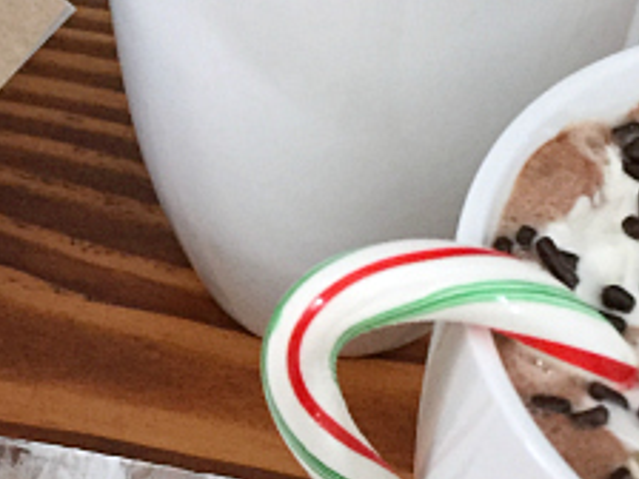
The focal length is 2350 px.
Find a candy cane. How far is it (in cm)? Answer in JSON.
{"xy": [386, 306], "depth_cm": 29.2}
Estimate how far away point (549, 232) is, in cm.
31.2
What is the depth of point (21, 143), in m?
0.44
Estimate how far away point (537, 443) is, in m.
0.28
